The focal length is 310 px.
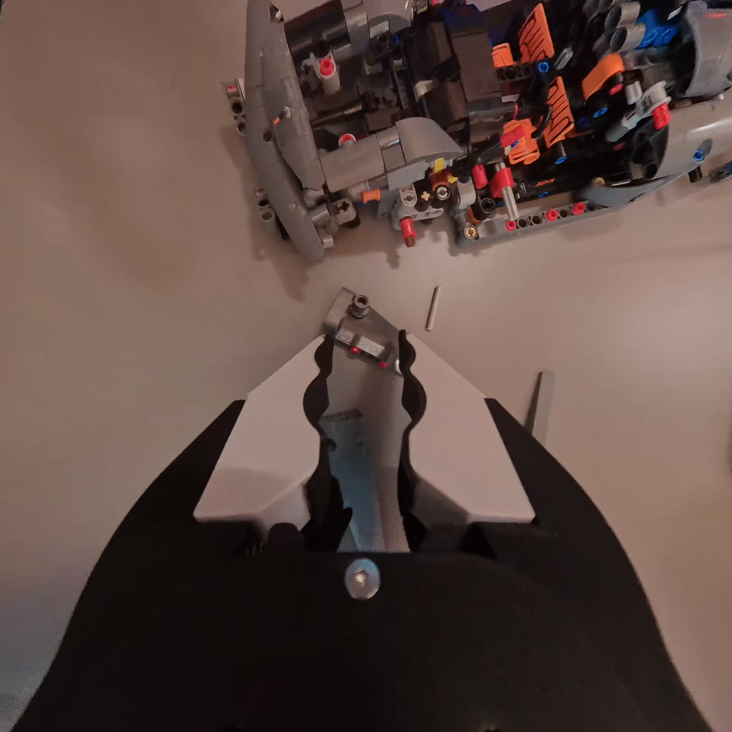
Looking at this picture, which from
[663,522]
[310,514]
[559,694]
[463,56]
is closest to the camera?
[559,694]

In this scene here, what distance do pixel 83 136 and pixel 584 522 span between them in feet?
0.830

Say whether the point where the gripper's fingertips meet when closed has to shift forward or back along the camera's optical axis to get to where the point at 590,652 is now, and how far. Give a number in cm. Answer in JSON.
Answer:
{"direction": "back", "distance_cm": 11.0}

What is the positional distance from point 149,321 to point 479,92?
0.183 meters

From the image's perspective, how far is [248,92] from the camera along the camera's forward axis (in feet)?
0.440

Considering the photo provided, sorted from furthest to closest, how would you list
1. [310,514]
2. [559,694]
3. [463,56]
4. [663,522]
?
1. [663,522]
2. [463,56]
3. [310,514]
4. [559,694]

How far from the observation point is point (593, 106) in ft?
0.445

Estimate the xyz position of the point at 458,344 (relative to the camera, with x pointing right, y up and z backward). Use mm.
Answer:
(51, 12, -169)

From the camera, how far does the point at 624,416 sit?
175 millimetres

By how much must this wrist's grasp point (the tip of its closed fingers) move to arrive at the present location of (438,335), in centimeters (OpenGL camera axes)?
(3.9, 0.2, -1.5)

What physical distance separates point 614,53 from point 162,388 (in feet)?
0.803

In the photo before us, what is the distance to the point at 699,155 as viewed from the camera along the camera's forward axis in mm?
138

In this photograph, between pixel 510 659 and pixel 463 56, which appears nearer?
pixel 510 659

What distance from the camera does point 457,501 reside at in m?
0.065

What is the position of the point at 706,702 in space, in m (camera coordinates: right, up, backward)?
(0.195, -0.193, -0.176)

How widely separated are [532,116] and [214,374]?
0.192 meters

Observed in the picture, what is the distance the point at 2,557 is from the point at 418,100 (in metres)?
0.284

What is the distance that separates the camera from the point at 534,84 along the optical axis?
13.2 centimetres

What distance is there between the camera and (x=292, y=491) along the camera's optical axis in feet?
0.219

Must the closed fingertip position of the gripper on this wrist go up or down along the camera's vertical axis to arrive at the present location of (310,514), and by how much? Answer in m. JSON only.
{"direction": "down", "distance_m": 0.051}

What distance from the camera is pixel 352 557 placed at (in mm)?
52

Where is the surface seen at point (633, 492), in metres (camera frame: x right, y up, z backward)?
(0.153, -0.072, -0.175)

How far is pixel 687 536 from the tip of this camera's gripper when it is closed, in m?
0.218

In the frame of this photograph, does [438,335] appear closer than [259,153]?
No

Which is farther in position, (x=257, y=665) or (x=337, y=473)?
(x=337, y=473)

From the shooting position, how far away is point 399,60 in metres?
0.133

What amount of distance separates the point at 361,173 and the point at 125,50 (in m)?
0.150
